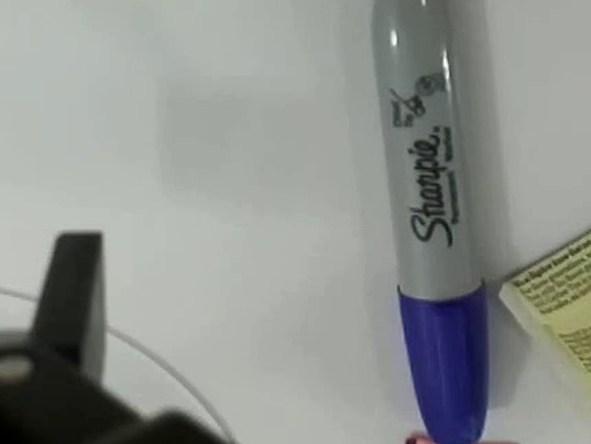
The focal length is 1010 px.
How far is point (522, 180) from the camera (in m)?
0.27
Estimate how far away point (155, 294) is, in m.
0.29
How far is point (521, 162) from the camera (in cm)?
26.3
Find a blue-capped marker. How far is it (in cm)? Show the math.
Location: (441, 294)
Opposite edges: (392, 208), (467, 200)
Span in the image = sqrt((467 - 392)^2 + (208 - 200)^2) = 75 px
Real span ≈ 1.9 cm
Distance from the camera = focal length * real span / span in the image = 1010 * 1.9 / 75 = 25.6 cm
